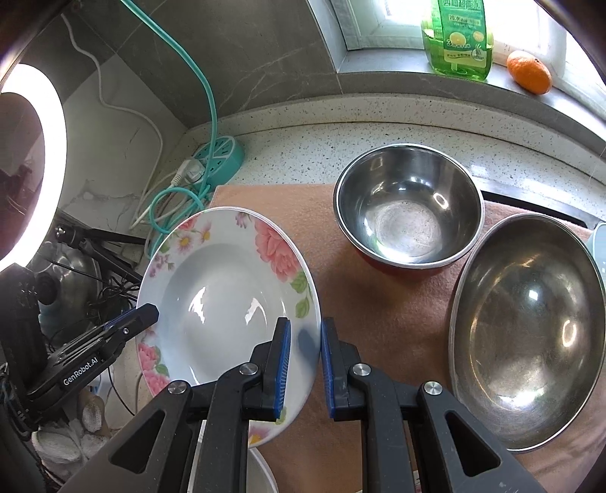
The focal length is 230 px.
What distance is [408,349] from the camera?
15.9 centimetres

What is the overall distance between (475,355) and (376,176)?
0.154m

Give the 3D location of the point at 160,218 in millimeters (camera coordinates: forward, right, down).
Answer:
(322, -234, -73)

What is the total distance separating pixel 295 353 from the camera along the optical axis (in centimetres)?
12.5

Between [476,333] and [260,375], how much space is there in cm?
12.4

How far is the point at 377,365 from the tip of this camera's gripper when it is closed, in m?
0.077

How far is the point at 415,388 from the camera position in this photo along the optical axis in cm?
6.8

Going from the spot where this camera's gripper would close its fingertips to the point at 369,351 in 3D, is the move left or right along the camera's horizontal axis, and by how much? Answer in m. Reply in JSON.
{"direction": "right", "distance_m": 0.049}

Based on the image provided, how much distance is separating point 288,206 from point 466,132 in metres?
0.287

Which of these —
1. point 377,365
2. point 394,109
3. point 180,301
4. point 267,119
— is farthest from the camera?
point 267,119

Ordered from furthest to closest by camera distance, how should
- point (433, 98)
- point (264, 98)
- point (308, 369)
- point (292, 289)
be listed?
point (264, 98) → point (433, 98) → point (292, 289) → point (308, 369)

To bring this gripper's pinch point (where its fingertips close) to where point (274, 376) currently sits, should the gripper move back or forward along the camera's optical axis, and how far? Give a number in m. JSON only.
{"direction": "back", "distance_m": 0.054}

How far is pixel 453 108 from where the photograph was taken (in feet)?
0.717

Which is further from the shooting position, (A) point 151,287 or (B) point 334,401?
(A) point 151,287

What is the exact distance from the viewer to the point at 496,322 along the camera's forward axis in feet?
0.366

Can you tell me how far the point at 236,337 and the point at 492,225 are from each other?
0.792 ft

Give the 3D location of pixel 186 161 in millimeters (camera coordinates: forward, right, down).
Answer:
(318, -192, -165)

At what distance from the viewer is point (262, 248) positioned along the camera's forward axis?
149mm

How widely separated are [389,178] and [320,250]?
0.090 m

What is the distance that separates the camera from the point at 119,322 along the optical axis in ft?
0.464

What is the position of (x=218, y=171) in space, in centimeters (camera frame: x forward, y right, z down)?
(33.5, -13.7, -14.6)

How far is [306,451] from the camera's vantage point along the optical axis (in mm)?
154

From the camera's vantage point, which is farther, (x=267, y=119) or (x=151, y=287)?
(x=267, y=119)

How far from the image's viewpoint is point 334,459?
0.144 metres

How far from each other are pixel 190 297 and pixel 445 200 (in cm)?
22.9

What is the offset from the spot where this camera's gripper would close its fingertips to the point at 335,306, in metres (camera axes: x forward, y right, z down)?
(0.062, 0.024, -0.001)
